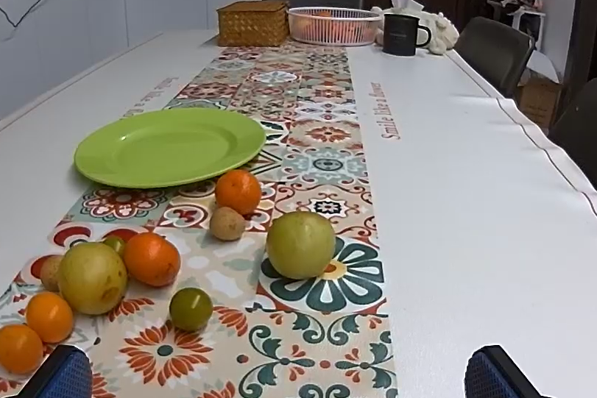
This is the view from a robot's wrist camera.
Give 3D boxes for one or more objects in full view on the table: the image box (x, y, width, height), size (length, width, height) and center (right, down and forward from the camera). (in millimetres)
green lime: [169, 288, 44, 44]; [24, 19, 25]; [-67, 74, 277] mm

